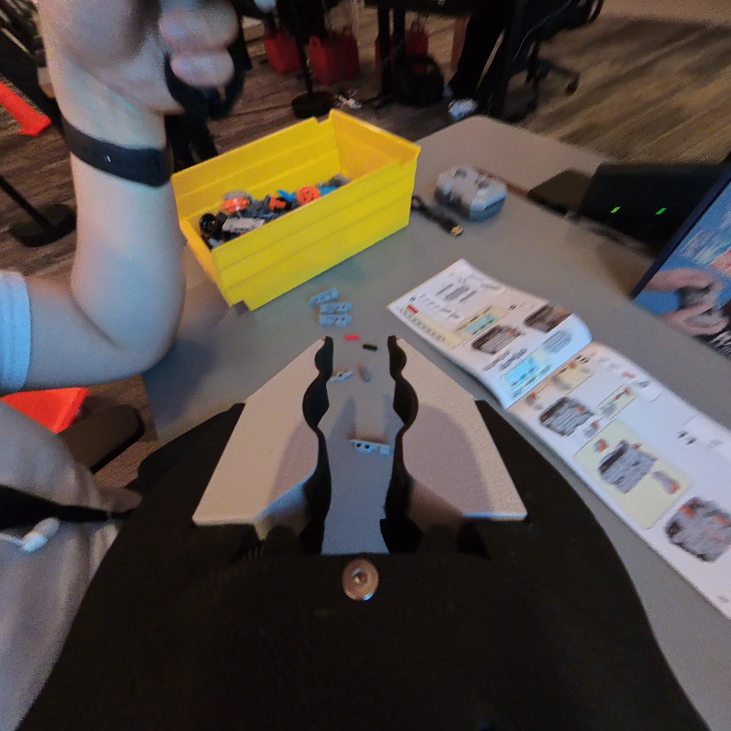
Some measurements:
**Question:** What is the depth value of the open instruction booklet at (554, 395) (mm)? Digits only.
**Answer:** 283

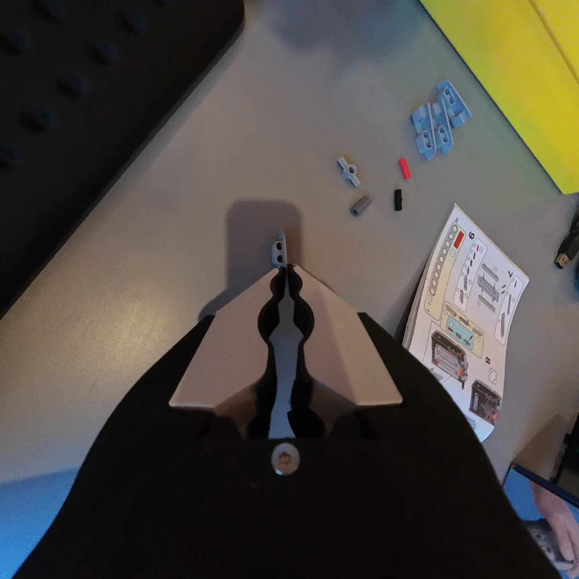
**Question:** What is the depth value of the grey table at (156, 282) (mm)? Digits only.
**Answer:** 140

